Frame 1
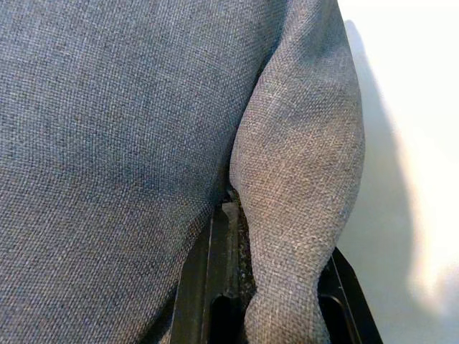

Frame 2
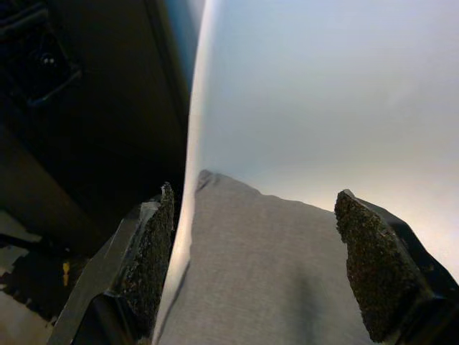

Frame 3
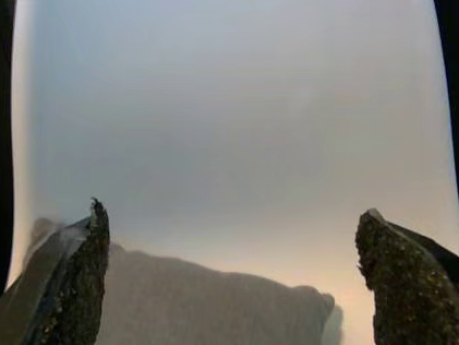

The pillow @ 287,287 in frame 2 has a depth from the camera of 27 cm.
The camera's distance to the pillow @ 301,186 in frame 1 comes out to 7 cm.
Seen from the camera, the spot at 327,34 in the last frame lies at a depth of 35 cm.
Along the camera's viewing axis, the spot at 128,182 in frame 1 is 8 cm out.
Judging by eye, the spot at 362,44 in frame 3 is 35 cm from the camera.
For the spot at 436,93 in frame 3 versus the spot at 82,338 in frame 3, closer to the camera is the spot at 82,338 in frame 3.
